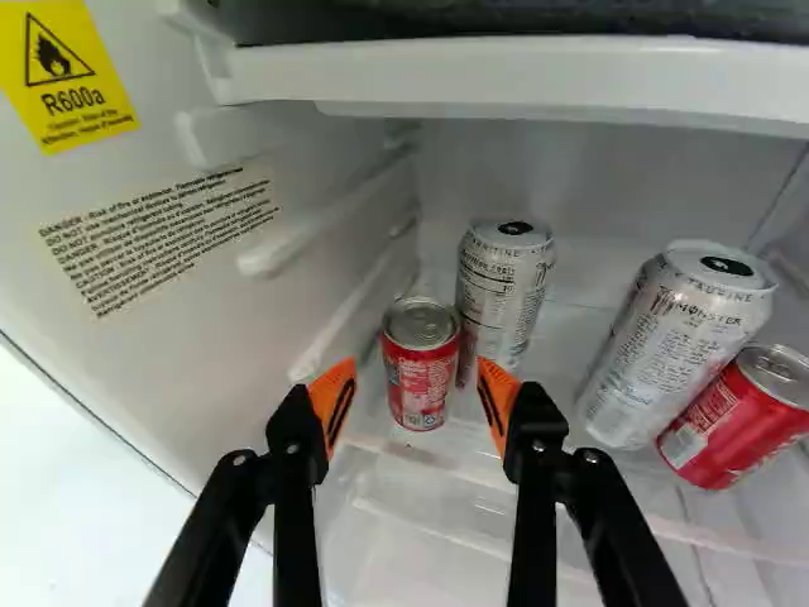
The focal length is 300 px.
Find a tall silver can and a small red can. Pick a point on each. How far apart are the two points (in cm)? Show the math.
Tall silver can: pixel (501, 294), depth ≈ 20.1 cm
Small red can: pixel (420, 362), depth ≈ 20.2 cm
Offset across the image ≈ 7.1 cm
Depth offset = 20.2 − 20.1 = 0.1 cm
Total distance = √(offset across the image² + depth offset²) = √(7.1² + 0.1²) = 7.1 cm
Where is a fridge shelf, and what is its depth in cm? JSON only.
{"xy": [532, 82], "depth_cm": 8.8}
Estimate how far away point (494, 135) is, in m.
0.326
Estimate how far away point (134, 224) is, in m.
0.102
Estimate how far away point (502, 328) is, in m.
0.218
